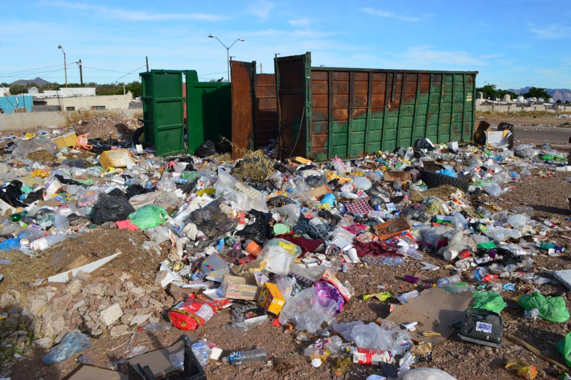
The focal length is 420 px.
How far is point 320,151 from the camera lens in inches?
338

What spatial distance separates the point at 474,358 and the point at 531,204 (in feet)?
14.8

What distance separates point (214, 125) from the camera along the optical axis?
10047 millimetres

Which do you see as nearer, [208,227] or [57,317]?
[57,317]

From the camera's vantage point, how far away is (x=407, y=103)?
9859 millimetres

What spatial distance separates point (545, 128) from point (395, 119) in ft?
39.4

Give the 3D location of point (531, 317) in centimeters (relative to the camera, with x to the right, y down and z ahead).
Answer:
(194, 100, 333)

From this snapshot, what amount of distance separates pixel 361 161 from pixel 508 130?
5.08m

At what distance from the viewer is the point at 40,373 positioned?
2855mm

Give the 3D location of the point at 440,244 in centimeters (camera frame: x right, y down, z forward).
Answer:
(179, 62, 488)

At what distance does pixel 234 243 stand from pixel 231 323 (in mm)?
1513

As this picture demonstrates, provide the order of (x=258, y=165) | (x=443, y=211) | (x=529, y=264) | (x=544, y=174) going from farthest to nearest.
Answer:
(x=544, y=174), (x=258, y=165), (x=443, y=211), (x=529, y=264)

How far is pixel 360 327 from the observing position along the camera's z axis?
3.18 metres

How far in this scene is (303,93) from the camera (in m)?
7.98

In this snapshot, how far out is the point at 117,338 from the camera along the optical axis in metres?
3.25

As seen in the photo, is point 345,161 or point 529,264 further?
point 345,161

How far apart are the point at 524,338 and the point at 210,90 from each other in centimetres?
832

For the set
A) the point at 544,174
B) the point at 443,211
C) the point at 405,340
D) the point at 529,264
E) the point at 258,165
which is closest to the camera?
the point at 405,340

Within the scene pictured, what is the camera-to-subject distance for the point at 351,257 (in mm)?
4656

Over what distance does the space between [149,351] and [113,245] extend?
1.50 m

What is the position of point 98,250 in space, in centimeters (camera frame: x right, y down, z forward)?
(-184, 59, 414)

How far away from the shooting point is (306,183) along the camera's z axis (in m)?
6.87

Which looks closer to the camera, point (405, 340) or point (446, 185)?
point (405, 340)
